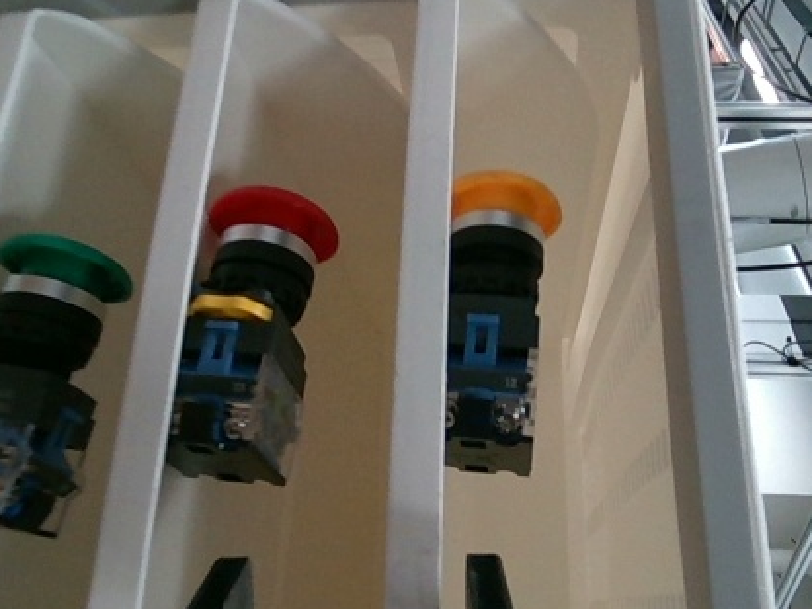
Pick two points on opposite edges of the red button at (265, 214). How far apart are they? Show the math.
Physical span: about 3.6 cm
Edge pixels: (216, 202), (339, 234)
Apparent span = sqrt((339 - 216)^2 + (234 - 202)^2) = 127 px
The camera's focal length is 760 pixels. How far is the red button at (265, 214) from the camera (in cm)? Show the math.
Depth = focal length * physical span / apparent span = 760 * 3.6 / 127 = 21.5 cm
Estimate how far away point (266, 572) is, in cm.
21.6
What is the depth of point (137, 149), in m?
0.280
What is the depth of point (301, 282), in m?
0.213
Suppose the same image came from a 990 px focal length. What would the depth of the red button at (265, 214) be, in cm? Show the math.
Depth = focal length * physical span / apparent span = 990 * 3.6 / 127 = 28.1 cm
